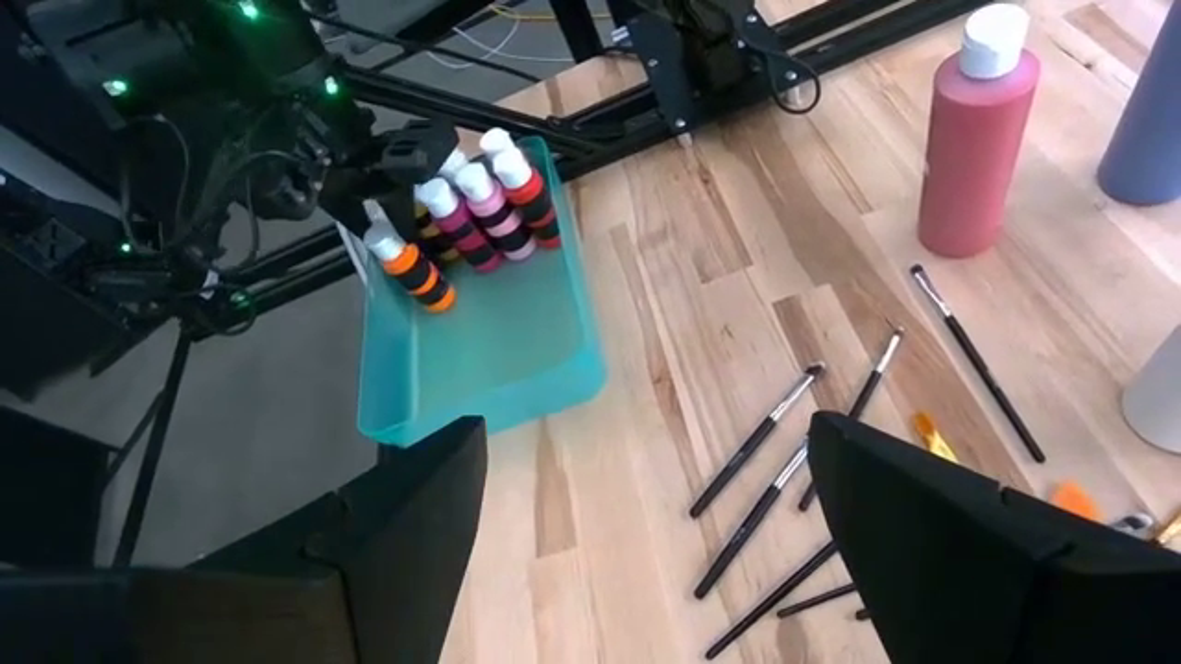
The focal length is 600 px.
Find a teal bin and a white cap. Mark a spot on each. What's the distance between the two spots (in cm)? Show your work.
Teal bin: at (499, 358), depth ≈ 51.7 cm
White cap: at (990, 39), depth ≈ 29.8 cm
Difference across the image ≈ 33.2 cm
Depth difference = 51.7 - 29.8 = 21.9 cm
Distance = √(difference across the image² + depth difference²) = √(33.2² + 21.9²) = 39.8 cm
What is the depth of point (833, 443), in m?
0.097
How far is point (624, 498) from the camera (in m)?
0.413
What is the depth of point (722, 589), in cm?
36.2
